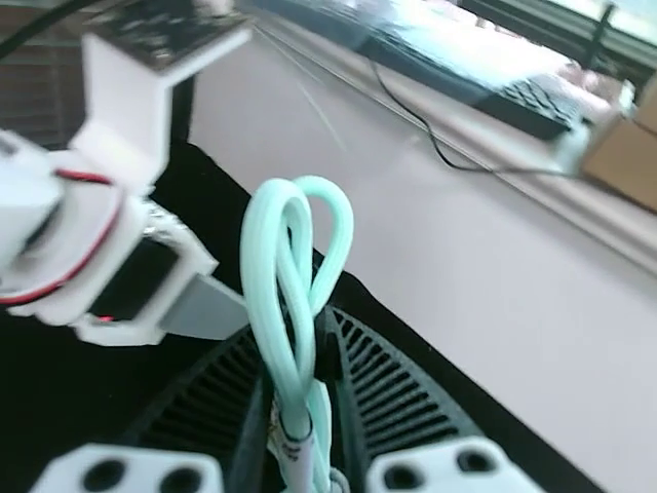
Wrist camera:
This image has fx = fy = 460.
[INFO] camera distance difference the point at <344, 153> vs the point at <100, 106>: 430 mm
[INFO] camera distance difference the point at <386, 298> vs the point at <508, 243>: 142 mm
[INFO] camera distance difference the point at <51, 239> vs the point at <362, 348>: 20 mm
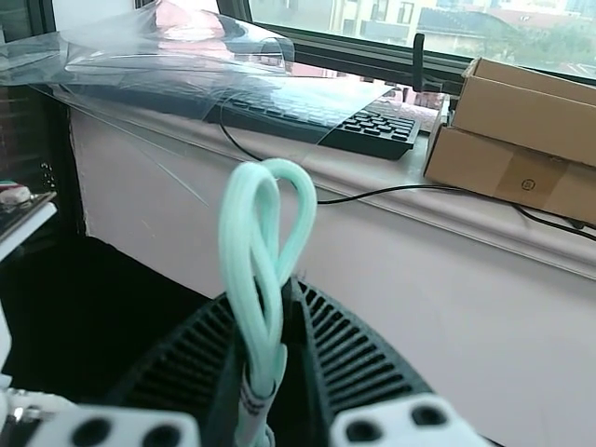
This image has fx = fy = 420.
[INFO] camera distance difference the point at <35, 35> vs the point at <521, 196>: 218 mm
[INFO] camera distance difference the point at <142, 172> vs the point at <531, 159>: 263 mm
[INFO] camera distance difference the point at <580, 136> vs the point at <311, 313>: 224 mm
